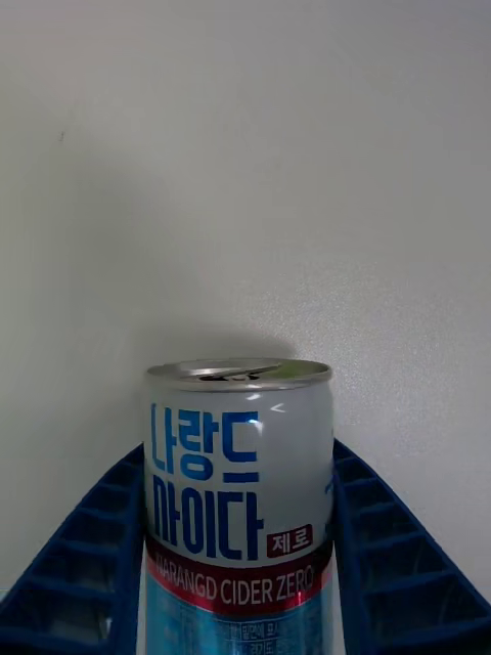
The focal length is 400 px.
Prompt: Is the surface at (296, 562) less than 0.037 metres away from where the picture was taken?
Response: nope

Prompt: Point to a can, then give the depth in m. Not visible? Then just say "None".
Response: (241, 492), 0.088 metres

